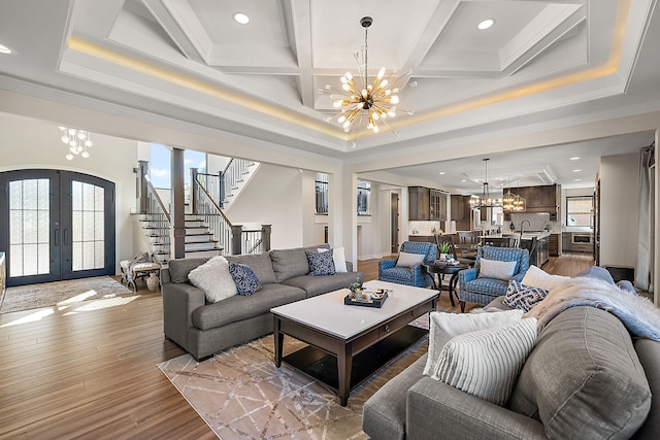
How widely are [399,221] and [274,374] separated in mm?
9220

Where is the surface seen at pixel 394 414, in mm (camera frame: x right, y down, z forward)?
(276, 835, 1285)

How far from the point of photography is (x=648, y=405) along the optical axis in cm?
80

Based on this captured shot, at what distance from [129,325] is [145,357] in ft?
3.63

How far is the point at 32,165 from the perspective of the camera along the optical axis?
621 cm

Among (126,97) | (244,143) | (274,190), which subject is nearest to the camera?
(126,97)

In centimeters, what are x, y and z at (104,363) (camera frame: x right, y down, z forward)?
(-210, 133, 279)

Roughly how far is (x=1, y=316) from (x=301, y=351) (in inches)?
169

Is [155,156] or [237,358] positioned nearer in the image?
[237,358]

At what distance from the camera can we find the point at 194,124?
4461 millimetres

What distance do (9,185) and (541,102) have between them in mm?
9439

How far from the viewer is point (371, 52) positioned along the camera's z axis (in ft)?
10.9

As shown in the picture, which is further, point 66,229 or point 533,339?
point 66,229

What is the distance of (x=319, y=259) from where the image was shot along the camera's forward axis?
4.52 meters

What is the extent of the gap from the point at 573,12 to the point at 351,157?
175 inches

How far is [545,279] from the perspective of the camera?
273 cm

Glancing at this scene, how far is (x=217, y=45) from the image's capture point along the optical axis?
3291mm

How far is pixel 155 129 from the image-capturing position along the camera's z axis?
4098 mm

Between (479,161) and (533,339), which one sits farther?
(479,161)

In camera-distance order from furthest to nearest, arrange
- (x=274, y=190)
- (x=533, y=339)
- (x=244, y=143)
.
(x=274, y=190) → (x=244, y=143) → (x=533, y=339)

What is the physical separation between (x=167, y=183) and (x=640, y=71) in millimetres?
10046

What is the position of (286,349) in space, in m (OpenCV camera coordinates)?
(-0.45, 1.33, 3.08)

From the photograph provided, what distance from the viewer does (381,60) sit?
3.40 m
